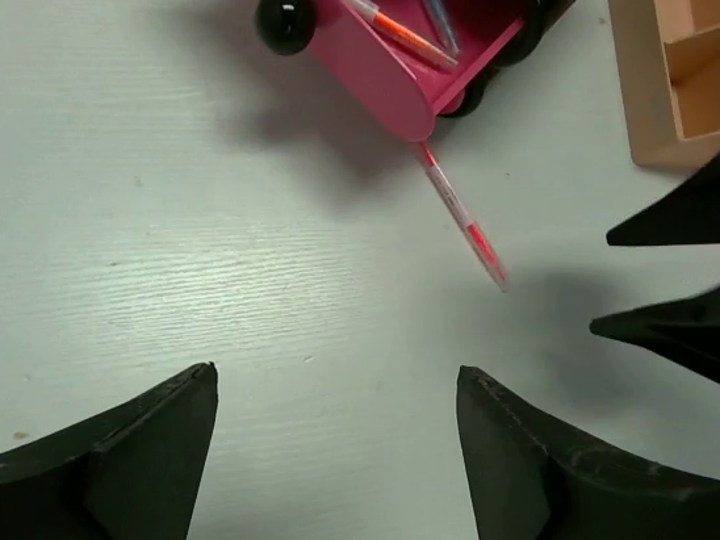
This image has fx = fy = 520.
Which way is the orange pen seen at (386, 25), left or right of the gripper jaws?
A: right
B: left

A

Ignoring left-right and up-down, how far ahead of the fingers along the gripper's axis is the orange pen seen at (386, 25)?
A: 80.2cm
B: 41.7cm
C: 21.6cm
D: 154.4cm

C

